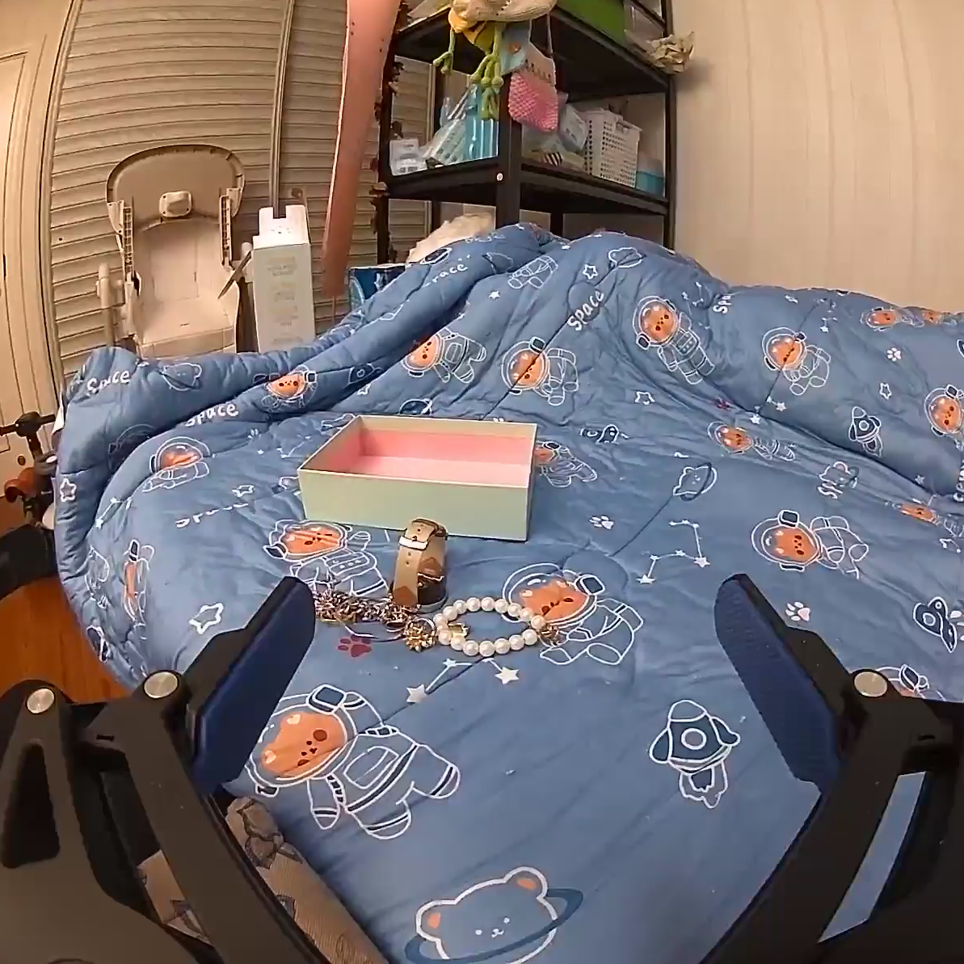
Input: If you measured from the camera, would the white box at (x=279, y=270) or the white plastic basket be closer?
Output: The nearer one is the white box.
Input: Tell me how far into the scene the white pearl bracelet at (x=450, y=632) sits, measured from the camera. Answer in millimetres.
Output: About 292 millimetres from the camera.
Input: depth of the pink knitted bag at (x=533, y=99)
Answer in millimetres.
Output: Maybe 859 millimetres.
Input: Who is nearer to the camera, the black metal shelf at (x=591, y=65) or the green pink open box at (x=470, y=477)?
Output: The green pink open box is nearer the lens.
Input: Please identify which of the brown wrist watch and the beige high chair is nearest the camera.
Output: The brown wrist watch is in front.
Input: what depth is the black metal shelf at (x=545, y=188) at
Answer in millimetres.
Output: Around 1061 millimetres.
